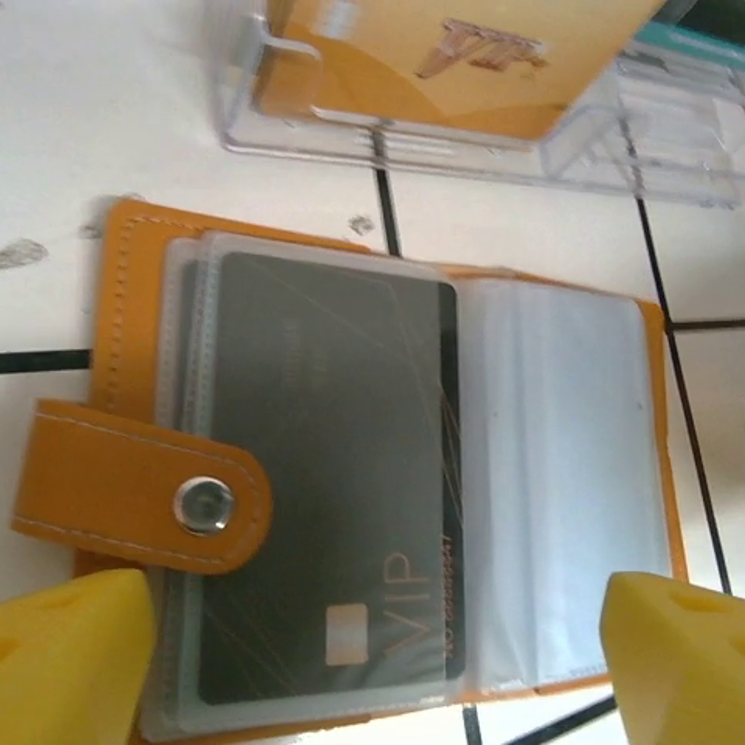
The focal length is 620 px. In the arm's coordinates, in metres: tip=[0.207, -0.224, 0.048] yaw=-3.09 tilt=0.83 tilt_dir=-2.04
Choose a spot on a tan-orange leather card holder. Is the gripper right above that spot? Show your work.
Tan-orange leather card holder: at (103, 472)
Going straight down, the gripper lands at: (309, 585)
Gap right in the picture ~ -0.039 m
Gap up in the picture ~ 0.019 m
Picture right, in the arm's axes = (cos(yaw), sin(yaw)) = (cos(-3.09), sin(-3.09)) = (-0.999, -0.052)
Picture up, in the arm's axes = (-sin(yaw), cos(yaw)) = (0.052, -0.999)
Move = gap right * picture right + gap up * picture up = -0.039 * (-0.999, -0.052) + 0.019 * (0.052, -0.999) = (0.040, -0.017) m
Goal = tip + move = (0.207, -0.224) + (0.040, -0.017) = (0.247, -0.241) m
Length of the move = sqrt(0.040**2 + (-0.017)**2) = 0.043 m
Lined up (within 0.02 m)? 0.043 >= 0.02, so no
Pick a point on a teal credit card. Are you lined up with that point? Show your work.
Teal credit card: at (741, 34)
Going straight down, the gripper lands at: (309, 585)
Gap right in the picture ~ 0.125 m
Gap up in the picture ~ 0.155 m
Picture right, in the arm's axes = (cos(yaw), sin(yaw)) = (cos(-3.09), sin(-3.09)) = (-0.999, -0.052)
Picture up, in the arm's axes = (-sin(yaw), cos(yaw)) = (0.052, -0.999)
Move = gap right * picture right + gap up * picture up = 0.125 * (-0.999, -0.052) + 0.155 * (0.052, -0.999) = (-0.117, -0.161) m
Goal = tip + move = (0.207, -0.224) + (-0.117, -0.161) = (0.090, -0.385) m
Length of the move = sqrt((-0.117)**2 + (-0.161)**2) = 0.199 m
Lined up (within 0.02 m)? 0.199 >= 0.02, so no
